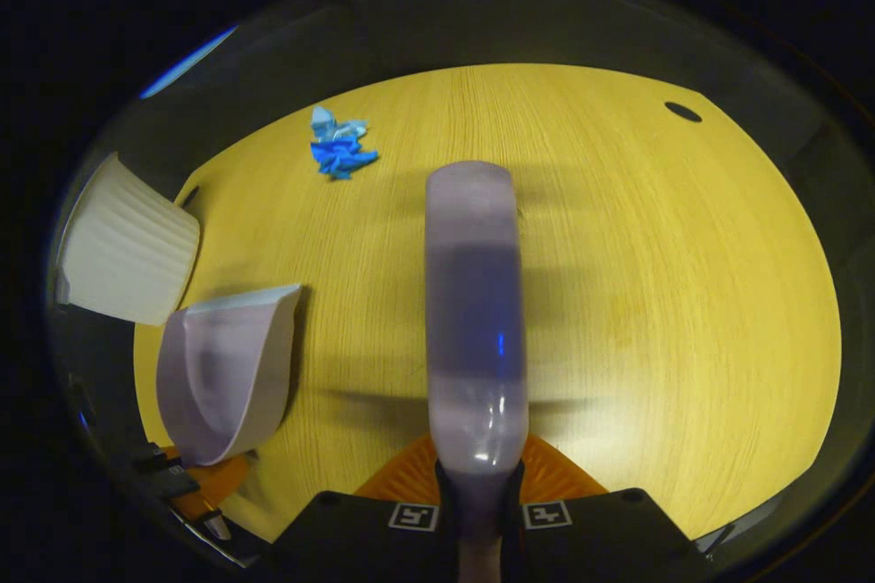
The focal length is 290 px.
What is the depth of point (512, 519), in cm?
6.1
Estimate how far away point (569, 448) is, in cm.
14.6
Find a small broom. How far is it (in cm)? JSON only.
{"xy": [472, 320], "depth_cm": 10.4}
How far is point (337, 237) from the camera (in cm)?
21.8
